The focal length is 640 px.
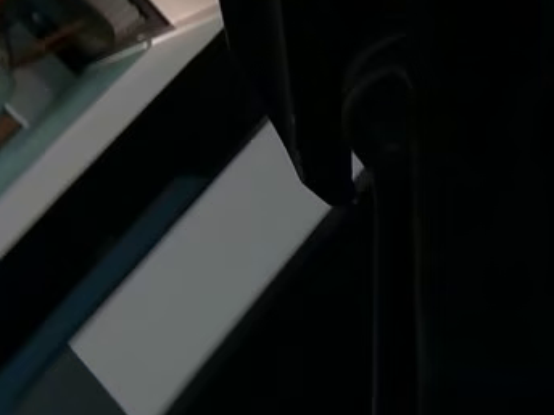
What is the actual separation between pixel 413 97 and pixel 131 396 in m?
0.511

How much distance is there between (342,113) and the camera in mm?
70

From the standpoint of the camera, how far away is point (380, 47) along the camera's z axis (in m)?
0.064

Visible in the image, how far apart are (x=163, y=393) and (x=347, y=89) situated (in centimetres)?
46.2

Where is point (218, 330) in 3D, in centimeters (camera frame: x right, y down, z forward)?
(-4.6, 9.8, 50.8)

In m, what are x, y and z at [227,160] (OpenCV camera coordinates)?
(-0.055, -0.054, 0.776)

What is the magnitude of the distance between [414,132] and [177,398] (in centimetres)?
45.0

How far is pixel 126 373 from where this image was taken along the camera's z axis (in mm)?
561

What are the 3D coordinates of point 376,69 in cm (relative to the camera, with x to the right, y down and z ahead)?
(1.0, -1.4, 6.4)

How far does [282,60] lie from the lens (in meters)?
0.071

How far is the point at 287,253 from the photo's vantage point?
1.706ft

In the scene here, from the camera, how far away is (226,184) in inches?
28.61

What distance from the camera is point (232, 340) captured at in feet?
1.575

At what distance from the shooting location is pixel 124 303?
676mm

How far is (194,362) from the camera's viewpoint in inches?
19.61
